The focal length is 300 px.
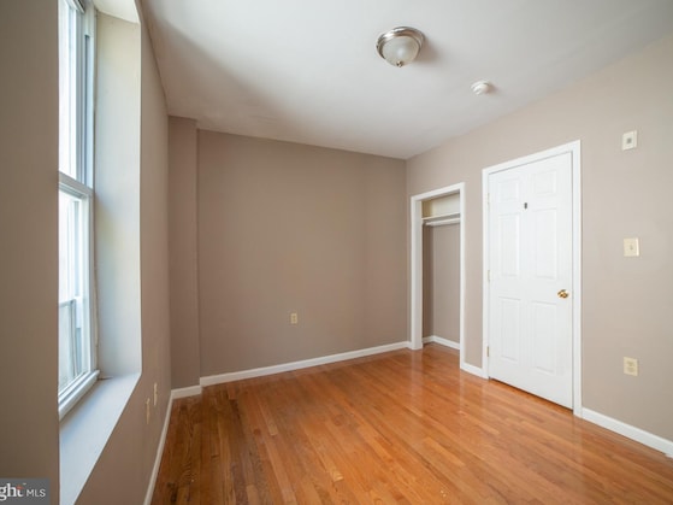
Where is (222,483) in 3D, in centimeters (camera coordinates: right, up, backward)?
(-64, -132, -175)

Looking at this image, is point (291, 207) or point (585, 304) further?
point (291, 207)

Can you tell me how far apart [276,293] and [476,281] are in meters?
2.21

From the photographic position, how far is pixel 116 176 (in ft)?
4.87

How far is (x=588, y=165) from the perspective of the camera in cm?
218

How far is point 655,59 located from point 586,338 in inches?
76.9

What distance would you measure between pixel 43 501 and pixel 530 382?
3.14 m

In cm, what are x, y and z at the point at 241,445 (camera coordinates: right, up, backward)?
(-65, -133, -210)

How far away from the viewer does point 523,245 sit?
105 inches

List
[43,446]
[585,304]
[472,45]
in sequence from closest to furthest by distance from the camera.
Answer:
[43,446]
[472,45]
[585,304]

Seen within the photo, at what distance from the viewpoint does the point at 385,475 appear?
1.74m

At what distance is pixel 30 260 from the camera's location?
0.65 meters

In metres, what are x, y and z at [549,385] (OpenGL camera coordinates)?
(1.83, -1.13, -2.44)

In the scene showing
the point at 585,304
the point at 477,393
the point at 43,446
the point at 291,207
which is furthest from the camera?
the point at 291,207

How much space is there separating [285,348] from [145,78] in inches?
108

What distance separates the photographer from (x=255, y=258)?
336cm

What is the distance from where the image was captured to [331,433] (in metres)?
2.19

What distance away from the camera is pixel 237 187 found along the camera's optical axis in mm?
3287

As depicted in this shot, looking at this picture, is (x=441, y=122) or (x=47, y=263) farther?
(x=441, y=122)

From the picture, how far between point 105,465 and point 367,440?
1.57 metres

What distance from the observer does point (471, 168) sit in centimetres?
315

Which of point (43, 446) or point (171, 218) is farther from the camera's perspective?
point (171, 218)

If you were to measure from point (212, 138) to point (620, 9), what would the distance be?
3.30 meters
